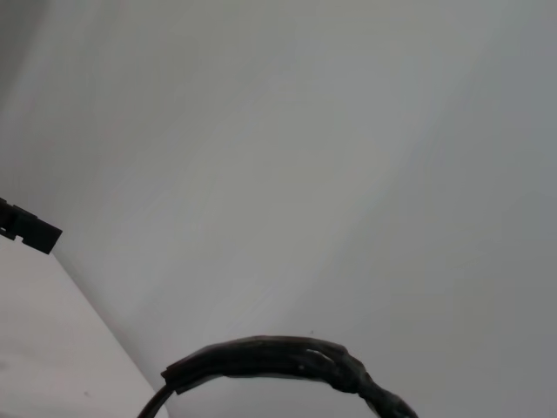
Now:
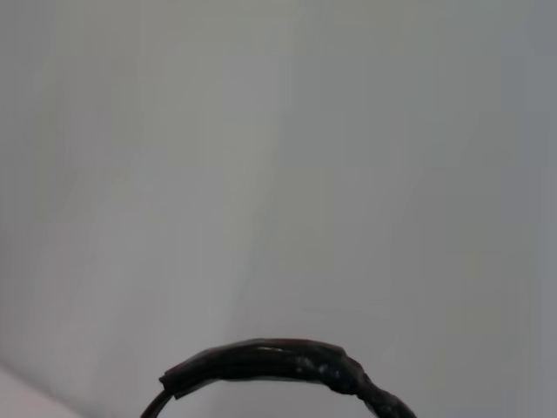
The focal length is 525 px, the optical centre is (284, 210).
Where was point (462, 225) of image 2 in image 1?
out of view
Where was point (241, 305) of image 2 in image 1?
[301, 302]
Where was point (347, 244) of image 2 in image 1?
[434, 288]
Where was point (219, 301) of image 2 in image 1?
[280, 290]
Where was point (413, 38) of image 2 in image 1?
out of view
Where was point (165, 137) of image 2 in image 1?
[290, 117]
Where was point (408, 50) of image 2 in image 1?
out of view
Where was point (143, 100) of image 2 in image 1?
[281, 76]
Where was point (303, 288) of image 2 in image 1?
[370, 312]
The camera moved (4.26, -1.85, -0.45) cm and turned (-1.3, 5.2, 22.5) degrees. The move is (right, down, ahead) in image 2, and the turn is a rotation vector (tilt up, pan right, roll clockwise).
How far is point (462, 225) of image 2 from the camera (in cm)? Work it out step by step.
Match in image 1: out of view, so can't triangulate
Depth ≈ 38.7 cm
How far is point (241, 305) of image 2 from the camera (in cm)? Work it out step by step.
Match in image 1: (301, 302)
Lens distortion: small
With the camera's turn undone = (301, 302) rotated by (1.3, -5.2, -22.5) degrees = (286, 286)
Disparity in x = 286 - 241 = 45 px
Pixels from centre = 286 - 284 = 2 px
Depth = (focal length × move right - pixels from centre × move ahead) / disparity = (525 × 4.26 - 2 × (-0.45)) / 45 = (2236.5 - (-0.9)) / 45 = 2237.4 / 45 = 49.7 cm
